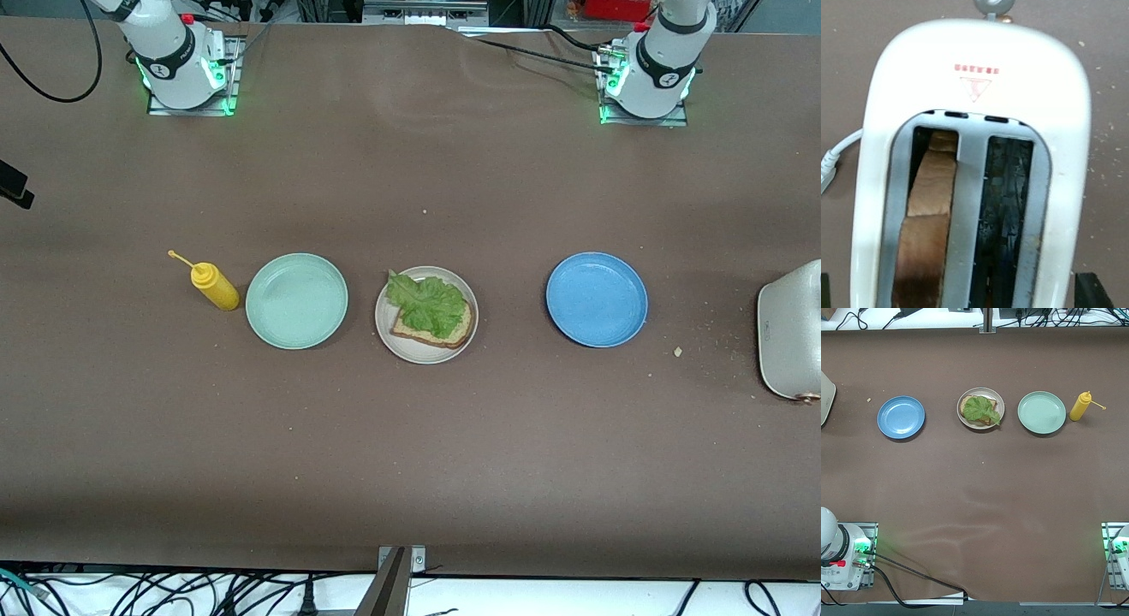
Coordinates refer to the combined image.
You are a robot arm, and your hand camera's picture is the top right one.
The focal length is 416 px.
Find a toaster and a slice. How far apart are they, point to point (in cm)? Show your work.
Toaster: pixel (973, 89), depth ≈ 22.1 cm
Slice: pixel (926, 261), depth ≈ 16.3 cm
Offset across the image ≈ 7.5 cm
Depth offset = 22.1 − 16.3 = 5.8 cm
Total distance = √(offset across the image² + depth offset²) = √(7.5² + 5.8²) = 9.5 cm
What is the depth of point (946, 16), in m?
0.376
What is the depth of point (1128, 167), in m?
0.383
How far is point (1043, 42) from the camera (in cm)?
22.5
